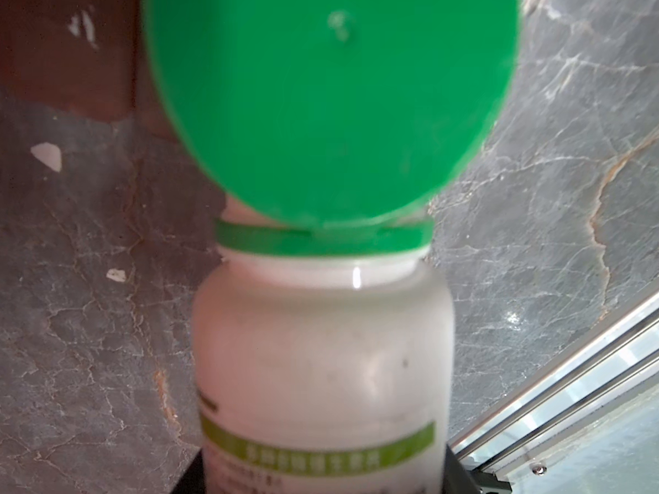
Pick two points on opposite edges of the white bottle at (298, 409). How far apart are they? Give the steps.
Actual size ≈ 4.2 cm
Edges: (199, 409), (449, 409)
Apparent size = 449 - 199 = 250 px
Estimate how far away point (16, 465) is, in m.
0.244
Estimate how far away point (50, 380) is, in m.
0.186
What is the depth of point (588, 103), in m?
0.111
